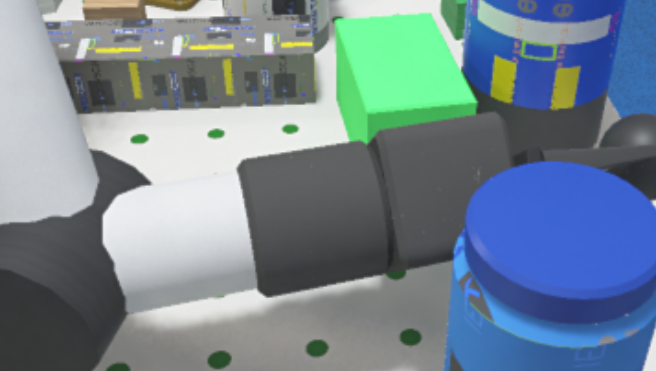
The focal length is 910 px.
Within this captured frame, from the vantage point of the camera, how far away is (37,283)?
12.51 inches

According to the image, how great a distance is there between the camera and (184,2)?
25.88 inches

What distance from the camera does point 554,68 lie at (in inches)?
18.69

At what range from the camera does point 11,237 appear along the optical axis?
329 millimetres

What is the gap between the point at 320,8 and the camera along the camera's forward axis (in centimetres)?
60.1

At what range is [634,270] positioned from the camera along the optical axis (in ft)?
0.88

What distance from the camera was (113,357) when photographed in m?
0.42

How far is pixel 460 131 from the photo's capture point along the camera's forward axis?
0.35m

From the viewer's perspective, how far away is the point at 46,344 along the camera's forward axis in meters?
0.34
